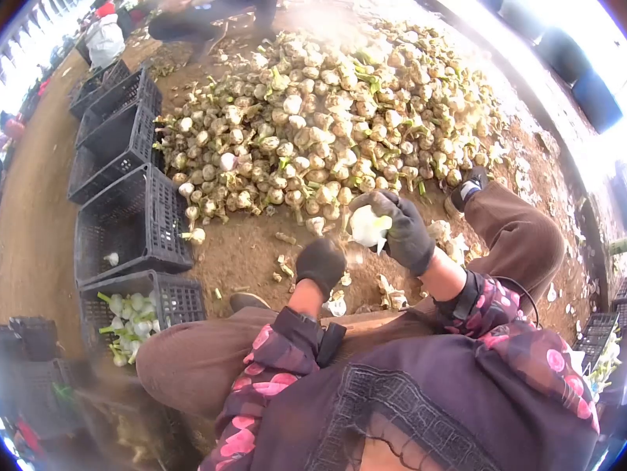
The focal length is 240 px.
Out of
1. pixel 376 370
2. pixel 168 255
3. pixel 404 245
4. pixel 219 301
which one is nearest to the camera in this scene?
pixel 376 370

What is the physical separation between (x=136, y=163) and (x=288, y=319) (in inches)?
30.83

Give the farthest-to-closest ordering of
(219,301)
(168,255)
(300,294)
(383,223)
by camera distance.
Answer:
(219,301)
(168,255)
(300,294)
(383,223)

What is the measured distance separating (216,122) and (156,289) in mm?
536

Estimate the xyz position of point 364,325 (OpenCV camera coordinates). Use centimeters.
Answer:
(11.7, 20.5, 51.9)

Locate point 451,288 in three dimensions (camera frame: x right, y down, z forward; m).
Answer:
(0.193, 0.072, 0.293)

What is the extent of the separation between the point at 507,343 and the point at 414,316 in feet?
0.767

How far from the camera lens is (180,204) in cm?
74.1

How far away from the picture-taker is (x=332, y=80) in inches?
23.67

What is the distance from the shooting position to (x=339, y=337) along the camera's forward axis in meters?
0.352

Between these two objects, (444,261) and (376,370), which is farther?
(444,261)

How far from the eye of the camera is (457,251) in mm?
657

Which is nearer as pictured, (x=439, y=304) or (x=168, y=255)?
(x=439, y=304)

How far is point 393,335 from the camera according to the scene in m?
0.339

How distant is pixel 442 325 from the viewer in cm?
31.0

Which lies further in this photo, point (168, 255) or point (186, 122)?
point (186, 122)

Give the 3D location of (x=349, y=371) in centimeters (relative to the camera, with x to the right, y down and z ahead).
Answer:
(3.5, 13.4, 21.0)

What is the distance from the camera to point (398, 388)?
16.3 centimetres

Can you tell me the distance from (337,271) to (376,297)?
0.350 metres

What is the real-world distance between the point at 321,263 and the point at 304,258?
46mm

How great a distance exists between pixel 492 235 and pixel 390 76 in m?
0.563

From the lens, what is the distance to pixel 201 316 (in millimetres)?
665

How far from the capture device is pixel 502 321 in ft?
0.810
